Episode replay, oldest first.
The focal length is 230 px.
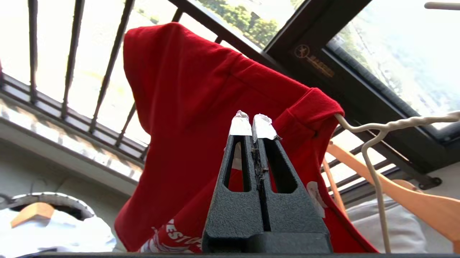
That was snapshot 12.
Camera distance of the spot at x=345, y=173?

I'd estimate 975 mm.

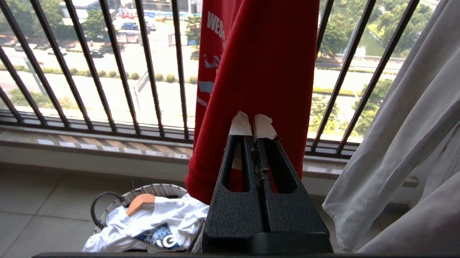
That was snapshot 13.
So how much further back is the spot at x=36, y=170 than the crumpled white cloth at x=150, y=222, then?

Estimated 607 mm.

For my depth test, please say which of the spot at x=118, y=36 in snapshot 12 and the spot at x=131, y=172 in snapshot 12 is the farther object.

Farther: the spot at x=131, y=172 in snapshot 12

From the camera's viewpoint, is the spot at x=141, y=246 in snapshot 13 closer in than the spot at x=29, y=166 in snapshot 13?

yes

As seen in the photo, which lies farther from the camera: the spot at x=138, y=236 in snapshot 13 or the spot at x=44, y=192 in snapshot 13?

That would be the spot at x=44, y=192 in snapshot 13.

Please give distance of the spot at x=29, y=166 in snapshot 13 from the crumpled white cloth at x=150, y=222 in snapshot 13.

Looks like 1138 mm.

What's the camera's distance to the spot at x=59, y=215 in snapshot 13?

It's 1260 mm away.

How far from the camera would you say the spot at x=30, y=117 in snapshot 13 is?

The camera is 1329 mm from the spot at x=30, y=117 in snapshot 13.

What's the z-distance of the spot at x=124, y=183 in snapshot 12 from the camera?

Maybe 1134 mm.

